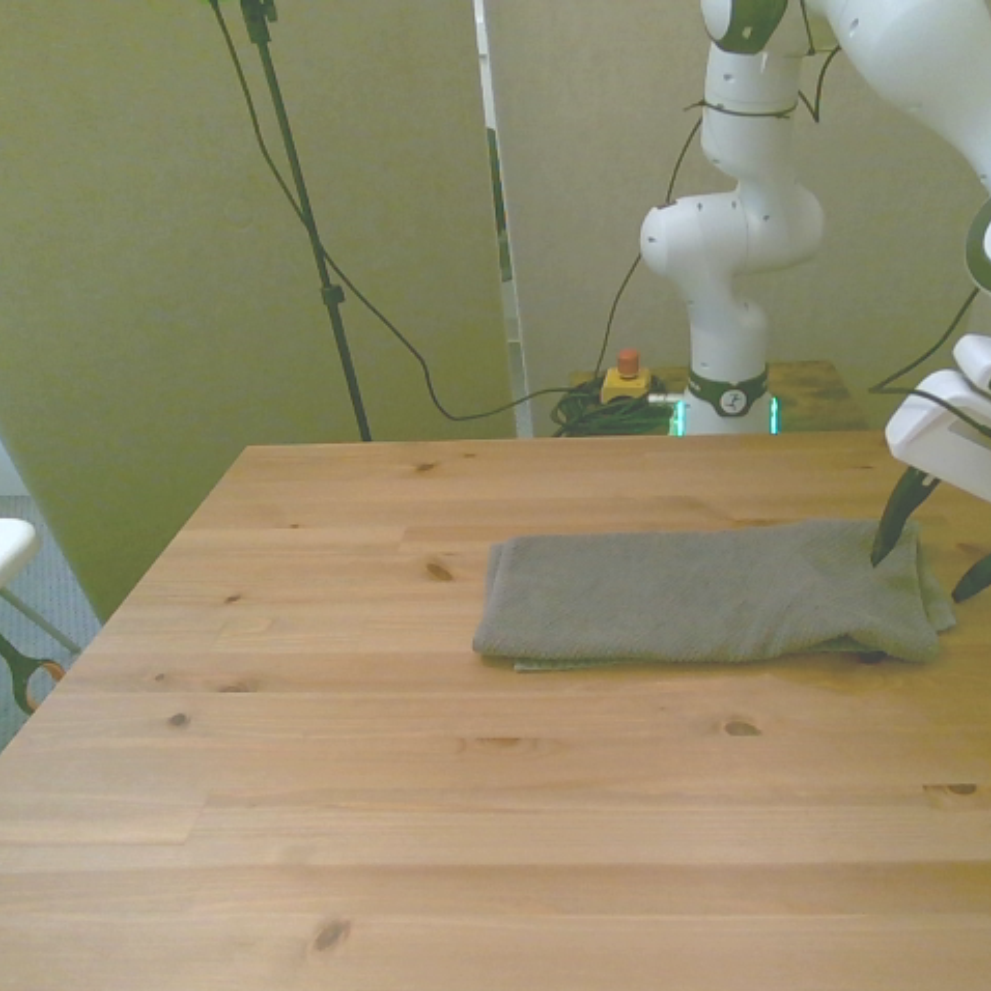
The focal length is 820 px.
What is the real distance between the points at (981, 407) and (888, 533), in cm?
13.1
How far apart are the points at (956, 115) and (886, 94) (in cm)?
6.4
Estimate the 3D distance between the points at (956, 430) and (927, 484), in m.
0.053
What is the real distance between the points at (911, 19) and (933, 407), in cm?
31.6
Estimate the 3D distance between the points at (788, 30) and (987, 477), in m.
0.480
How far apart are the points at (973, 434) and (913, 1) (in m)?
0.348
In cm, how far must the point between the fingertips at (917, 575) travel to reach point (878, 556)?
4.8
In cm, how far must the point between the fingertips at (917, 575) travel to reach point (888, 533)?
6.0
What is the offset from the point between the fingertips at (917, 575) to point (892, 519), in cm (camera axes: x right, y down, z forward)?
-3.3, -5.0, -3.2
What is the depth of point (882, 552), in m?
0.693
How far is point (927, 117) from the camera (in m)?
0.714
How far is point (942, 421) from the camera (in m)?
0.622
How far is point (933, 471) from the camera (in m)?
0.652
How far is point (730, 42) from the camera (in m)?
0.800
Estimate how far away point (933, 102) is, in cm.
69.7
